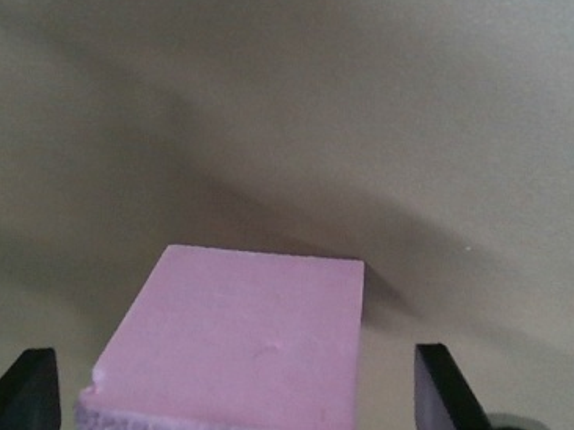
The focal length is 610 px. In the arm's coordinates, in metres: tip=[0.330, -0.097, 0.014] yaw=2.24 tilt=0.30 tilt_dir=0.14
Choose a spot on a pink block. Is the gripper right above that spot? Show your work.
Pink block: pixel (217, 404)
Spot straight below the gripper: (238, 353)
Error right in the picture ≈ 0.004 m
Error up in the picture ≈ 0.020 m, ignoring height (the point only appears below the landing spot because of the viewpoint)
Picture right, in the arm's axes = (cos(yaw), sin(yaw)) = (cos(2.24), sin(2.24)) = (-0.620, 0.784)
Picture up, in the arm's axes = (-sin(yaw), cos(yaw)) = (-0.784, -0.620)
Move = error right × picture right + error up × picture up = 0.004 × (-0.620, 0.784) + 0.020 × (-0.784, -0.620) = (-0.018, -0.009) m
New position = tip + move = (0.330, -0.097) + (-0.018, -0.009) = (0.312, -0.106) m
Length of the move = √((-0.018)² + (-0.009)²) = 0.02012 m
Lined up (within 0.02 m)? 0.02012 ≥ 0.02, so no
